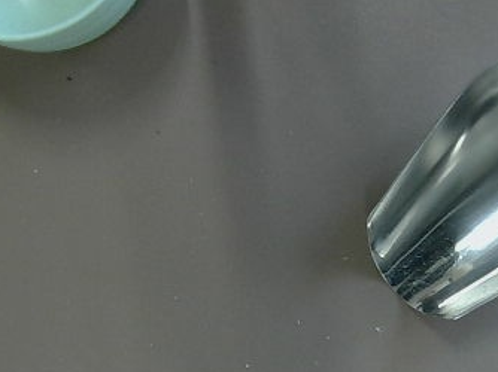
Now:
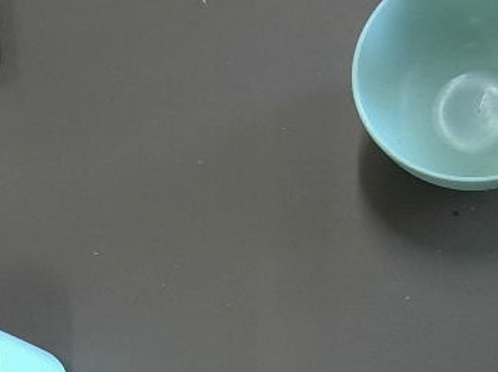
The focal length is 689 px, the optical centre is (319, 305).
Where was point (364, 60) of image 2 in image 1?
out of view
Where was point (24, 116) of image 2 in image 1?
out of view
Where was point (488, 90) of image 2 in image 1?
out of view
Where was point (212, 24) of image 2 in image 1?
out of view
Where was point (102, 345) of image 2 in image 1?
out of view
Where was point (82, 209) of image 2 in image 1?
out of view
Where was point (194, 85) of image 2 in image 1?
out of view
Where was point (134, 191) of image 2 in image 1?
out of view
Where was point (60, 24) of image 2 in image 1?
out of view
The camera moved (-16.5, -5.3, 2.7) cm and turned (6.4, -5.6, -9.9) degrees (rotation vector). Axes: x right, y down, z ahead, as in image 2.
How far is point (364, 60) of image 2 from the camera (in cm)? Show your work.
In image 1: out of view, so can't triangulate
Depth ≈ 38.1 cm
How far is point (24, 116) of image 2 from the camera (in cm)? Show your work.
In image 1: out of view, so can't triangulate
Depth ≈ 48.9 cm
